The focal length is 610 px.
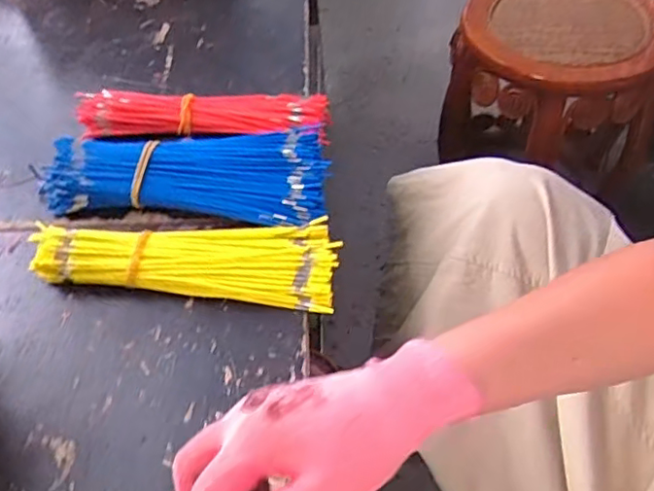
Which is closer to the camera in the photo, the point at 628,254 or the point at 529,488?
the point at 628,254

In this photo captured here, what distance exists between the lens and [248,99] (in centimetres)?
58.1

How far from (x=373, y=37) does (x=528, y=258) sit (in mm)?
1195

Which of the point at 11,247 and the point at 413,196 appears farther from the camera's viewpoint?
the point at 413,196

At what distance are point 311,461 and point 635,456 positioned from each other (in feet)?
0.970

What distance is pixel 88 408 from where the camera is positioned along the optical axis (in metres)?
0.428

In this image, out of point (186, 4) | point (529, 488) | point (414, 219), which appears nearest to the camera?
point (529, 488)

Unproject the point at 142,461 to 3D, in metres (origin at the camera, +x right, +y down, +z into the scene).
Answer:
(-0.122, 0.142, 0.404)

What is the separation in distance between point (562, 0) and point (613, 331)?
0.816 metres

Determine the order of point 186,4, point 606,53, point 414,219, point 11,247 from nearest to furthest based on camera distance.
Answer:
point 11,247 < point 414,219 < point 186,4 < point 606,53

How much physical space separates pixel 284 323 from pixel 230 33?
38.6 centimetres

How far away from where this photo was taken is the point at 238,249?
47.8 centimetres

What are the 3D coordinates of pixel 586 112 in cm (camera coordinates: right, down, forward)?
(38.8, -20.0, 92.7)

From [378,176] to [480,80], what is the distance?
0.390 metres

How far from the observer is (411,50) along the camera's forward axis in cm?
148.8

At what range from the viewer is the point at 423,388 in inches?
11.65

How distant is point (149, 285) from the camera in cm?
47.3

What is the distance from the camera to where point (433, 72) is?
57.36 inches

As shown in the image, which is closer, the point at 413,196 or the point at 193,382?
the point at 193,382

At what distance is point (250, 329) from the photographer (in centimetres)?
45.6

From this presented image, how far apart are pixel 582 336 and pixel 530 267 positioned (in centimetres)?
16.7

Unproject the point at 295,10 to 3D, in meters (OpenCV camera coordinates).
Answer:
(-0.037, -0.281, 0.724)

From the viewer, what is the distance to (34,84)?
25.97 inches
